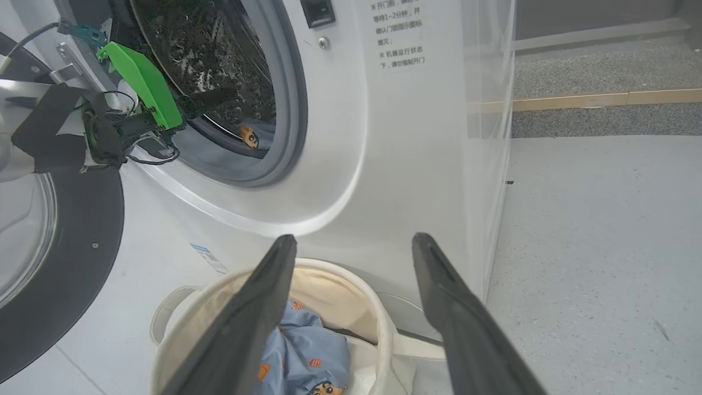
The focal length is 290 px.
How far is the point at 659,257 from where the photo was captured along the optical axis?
1.516ft

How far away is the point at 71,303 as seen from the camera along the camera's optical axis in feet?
1.274

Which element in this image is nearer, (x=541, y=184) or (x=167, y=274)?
(x=541, y=184)

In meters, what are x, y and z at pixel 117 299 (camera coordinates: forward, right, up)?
(0.785, -0.643, -0.281)

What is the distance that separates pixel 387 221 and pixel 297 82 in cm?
15.4

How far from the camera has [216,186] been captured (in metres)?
0.453

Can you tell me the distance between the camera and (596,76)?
2.356 feet

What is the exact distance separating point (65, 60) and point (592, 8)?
1.183 meters

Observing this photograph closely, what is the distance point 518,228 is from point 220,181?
0.568m

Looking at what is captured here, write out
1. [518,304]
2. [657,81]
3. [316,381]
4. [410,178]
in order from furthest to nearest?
[657,81] > [518,304] > [316,381] > [410,178]

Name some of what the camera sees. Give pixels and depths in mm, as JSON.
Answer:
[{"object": "washing machine", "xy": [356, 135], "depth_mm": 256}, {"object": "grey step", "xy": [616, 101], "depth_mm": 666}]

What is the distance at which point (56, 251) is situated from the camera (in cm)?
36.6

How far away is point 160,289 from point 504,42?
3.016ft

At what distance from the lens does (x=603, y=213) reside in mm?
561

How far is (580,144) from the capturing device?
724mm

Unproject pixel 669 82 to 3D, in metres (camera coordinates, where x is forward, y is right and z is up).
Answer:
(0.628, 0.736, 0.267)

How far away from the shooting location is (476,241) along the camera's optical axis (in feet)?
0.928

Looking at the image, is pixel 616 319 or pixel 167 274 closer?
pixel 616 319
